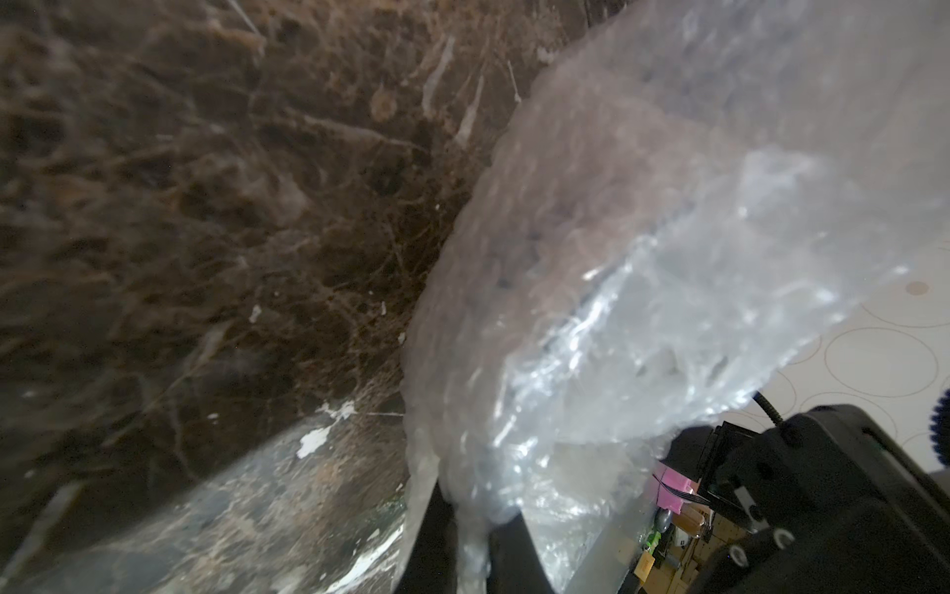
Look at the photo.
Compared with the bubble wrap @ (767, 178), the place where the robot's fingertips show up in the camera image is lower.
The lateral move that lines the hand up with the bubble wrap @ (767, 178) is 4.0 cm to the right.
